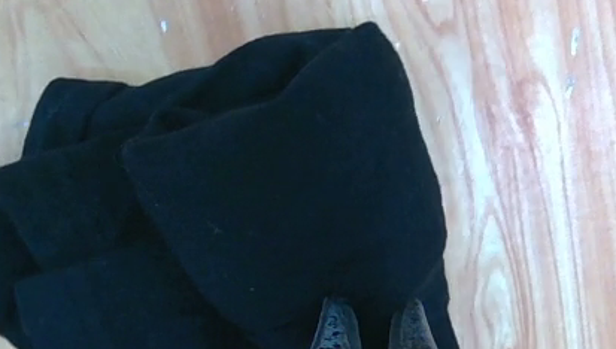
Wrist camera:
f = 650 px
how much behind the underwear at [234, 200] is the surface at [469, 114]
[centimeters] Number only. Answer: 2.5
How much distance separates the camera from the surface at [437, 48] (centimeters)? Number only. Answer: 15.6
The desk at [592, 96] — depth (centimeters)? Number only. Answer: 15.6
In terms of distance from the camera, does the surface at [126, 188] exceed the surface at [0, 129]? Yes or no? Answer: no
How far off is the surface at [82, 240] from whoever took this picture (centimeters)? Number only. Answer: 14.4
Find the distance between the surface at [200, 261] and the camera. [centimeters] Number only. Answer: 13.9
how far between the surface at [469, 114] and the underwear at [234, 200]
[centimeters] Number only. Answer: 6.3
